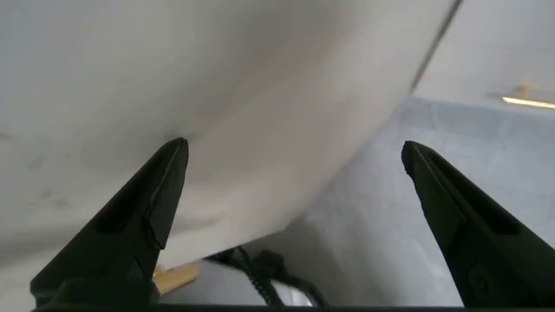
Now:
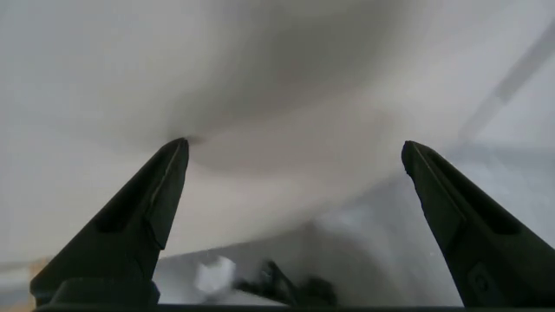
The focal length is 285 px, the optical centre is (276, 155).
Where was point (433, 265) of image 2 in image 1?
[376, 201]
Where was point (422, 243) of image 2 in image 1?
[370, 183]
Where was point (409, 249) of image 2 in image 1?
[358, 187]
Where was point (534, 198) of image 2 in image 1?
[459, 146]
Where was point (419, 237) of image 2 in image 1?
[367, 178]
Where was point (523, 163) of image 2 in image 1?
[455, 119]
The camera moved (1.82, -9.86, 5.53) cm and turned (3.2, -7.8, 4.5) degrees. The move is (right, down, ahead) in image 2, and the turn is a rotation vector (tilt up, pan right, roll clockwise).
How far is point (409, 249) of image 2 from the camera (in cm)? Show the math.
Match in image 1: (358, 187)
Lens distortion: small
With the camera's turn undone = (358, 187) rotated by (-3.2, 7.8, -4.5) degrees = (406, 197)
Shift in y = 197 − 249 = -52 px
Pixels from centre = 197 − 155 = 42 px
Depth = (focal length × move down − pixels from centre × move ahead) ÷ shift = (285 × (-9.86) − 42 × 5.53) ÷ (-52) = (-2810.1 − 232.26) ÷ (-52) = -3042.36 ÷ (-52) = 58.5 cm
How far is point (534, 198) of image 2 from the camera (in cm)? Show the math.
Match in image 1: (459, 146)
Lens distortion: small
With the camera's turn undone = (459, 146) rotated by (-3.2, 7.8, -4.5) degrees = (518, 144)
Shift in y = 144 − 198 = -54 px
Pixels from centre = 144 − 155 = -11 px
Depth = (focal length × move down − pixels from centre × move ahead) ÷ shift = (285 × (-9.86) − (-11) × 5.53) ÷ (-54) = (-2810.1 − (-60.83)) ÷ (-54) = -2749.27 ÷ (-54) = 50.9 cm
